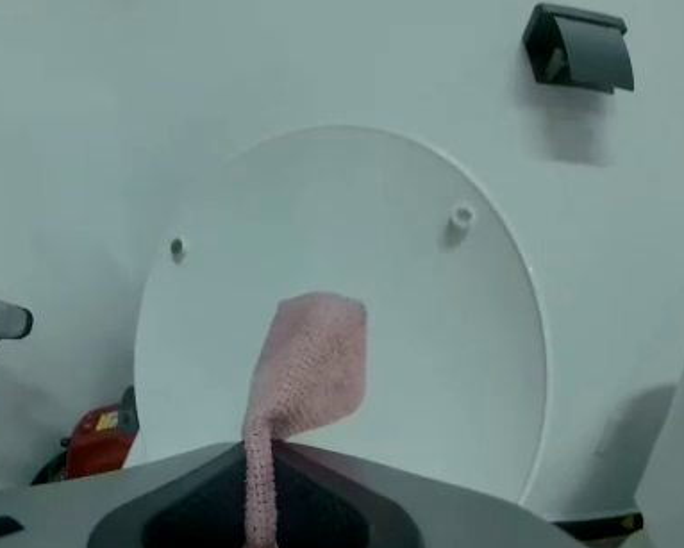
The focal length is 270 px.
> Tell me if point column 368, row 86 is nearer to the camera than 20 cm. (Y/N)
N
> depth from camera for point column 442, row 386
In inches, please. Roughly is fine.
7 in
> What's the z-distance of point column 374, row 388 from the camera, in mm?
201 mm
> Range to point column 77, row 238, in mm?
487 mm
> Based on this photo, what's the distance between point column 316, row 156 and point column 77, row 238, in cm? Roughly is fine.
70 cm
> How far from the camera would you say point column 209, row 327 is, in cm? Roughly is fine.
23 cm
